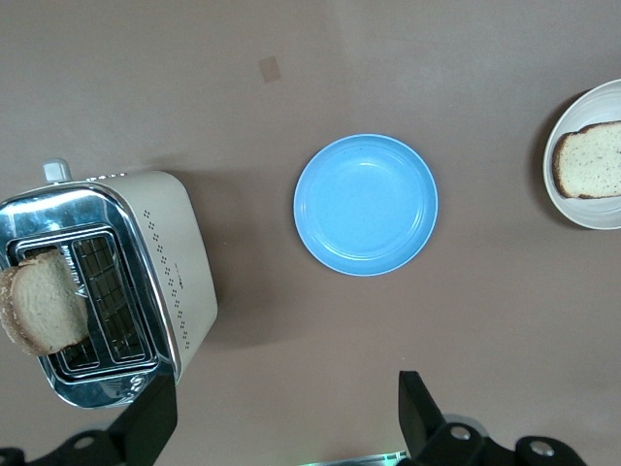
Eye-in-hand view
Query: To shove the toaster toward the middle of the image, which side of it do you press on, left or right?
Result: left
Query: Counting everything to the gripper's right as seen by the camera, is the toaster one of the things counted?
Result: no
